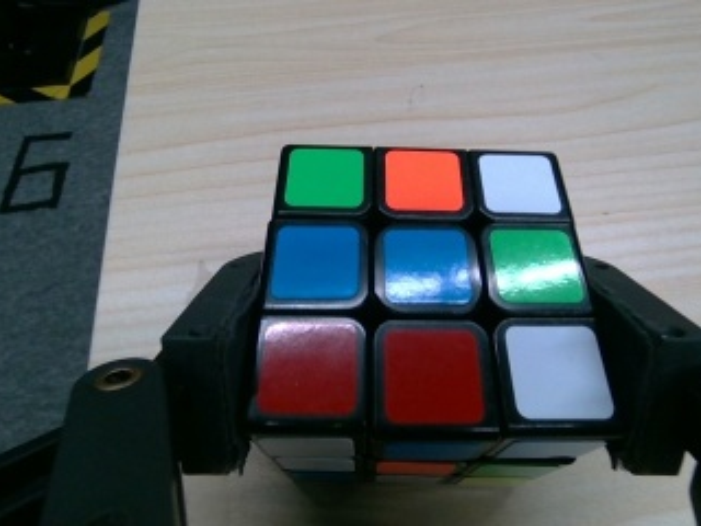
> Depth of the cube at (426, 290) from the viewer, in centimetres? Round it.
About 7cm
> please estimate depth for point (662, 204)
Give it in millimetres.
About 158mm
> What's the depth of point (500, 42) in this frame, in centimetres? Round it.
About 21cm
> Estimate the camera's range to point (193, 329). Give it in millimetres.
About 67mm
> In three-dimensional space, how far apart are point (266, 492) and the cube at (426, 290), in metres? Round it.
About 0.07m
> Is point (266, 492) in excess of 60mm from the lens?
Yes
